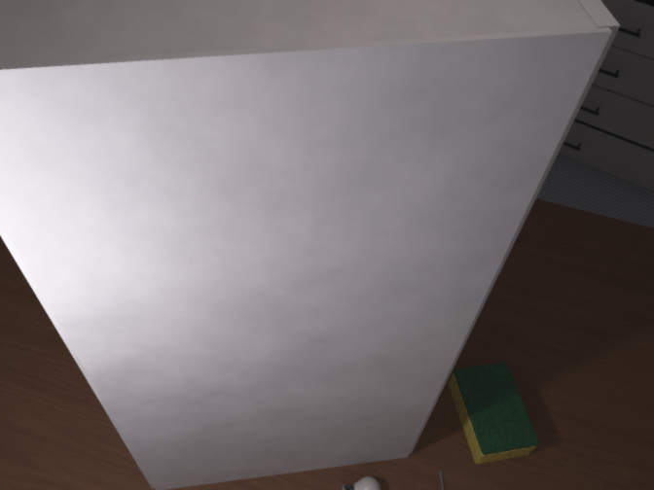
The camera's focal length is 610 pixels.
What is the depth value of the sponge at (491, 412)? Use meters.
0.779 m
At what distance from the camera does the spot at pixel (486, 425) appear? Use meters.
0.768 m
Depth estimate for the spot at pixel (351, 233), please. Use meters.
0.388 m
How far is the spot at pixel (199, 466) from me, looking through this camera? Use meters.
0.688 m
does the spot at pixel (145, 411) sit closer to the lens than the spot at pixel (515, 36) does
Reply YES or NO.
NO
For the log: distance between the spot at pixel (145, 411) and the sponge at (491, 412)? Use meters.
0.441 m
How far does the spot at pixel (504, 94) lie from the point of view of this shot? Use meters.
0.316 m
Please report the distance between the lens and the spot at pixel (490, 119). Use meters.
0.328 m
